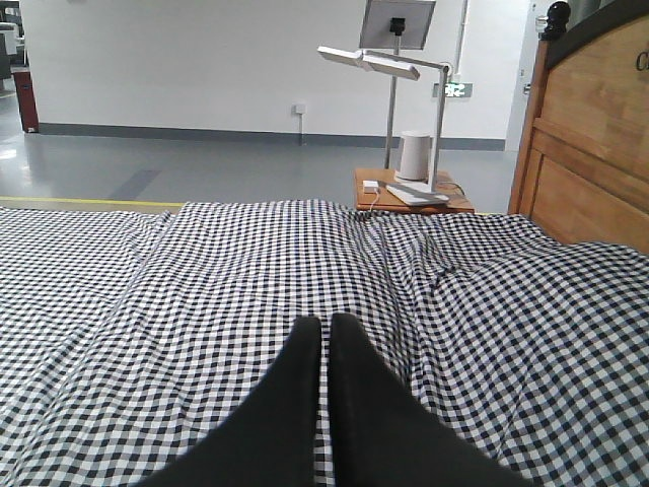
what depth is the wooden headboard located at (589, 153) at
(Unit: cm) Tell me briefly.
Its depth is about 113.4 centimetres.
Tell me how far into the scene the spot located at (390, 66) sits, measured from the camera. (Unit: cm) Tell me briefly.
About 147.6 centimetres from the camera.
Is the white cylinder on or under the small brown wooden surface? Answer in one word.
On
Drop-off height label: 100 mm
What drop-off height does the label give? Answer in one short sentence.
The drop-off height is 100 mm.
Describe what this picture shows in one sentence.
A black gripper points out over a rumpled black-and-white checked cloth, with a wooden panel on the right and a small wooden surface holding a white cylinder and a lamp-like stand behind it.
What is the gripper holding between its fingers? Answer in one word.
Nothing
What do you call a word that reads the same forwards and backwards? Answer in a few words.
It's a palindrome.
